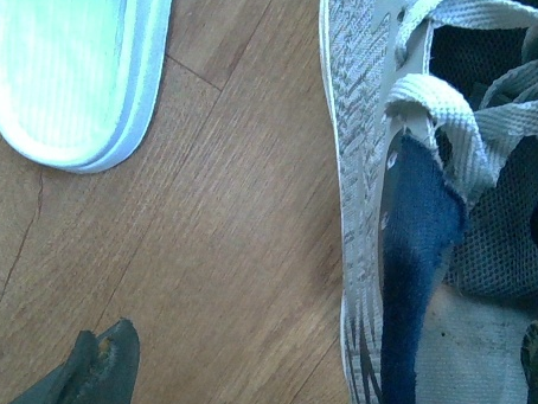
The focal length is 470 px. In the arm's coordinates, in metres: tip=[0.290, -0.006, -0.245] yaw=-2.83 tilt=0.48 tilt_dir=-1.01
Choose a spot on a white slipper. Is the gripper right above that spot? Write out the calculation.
White slipper: pixel (75, 15)
Going straight down, the gripper lands at: (331, 270)
Error right in the image ≈ -0.114 m
Error up in the image ≈ 0.108 m
Image right, in the arm's axes = (cos(yaw), sin(yaw)) = (cos(-2.83), sin(-2.83)) = (-0.952, -0.307)
Image up, in the arm's axes = (-sin(yaw), cos(yaw)) = (0.307, -0.952)
Move = error right × image right + error up × image up = -0.114 × (-0.952, -0.307) + 0.108 × (0.307, -0.952) = (0.142, -0.068) m
New position = tip + move = (0.290, -0.006) + (0.142, -0.068) = (0.432, -0.074) m
Distance to move = √(0.142² + (-0.068)²) = 0.157 m
Lined up (within 0.02 m)? 0.157 ≥ 0.02, so no
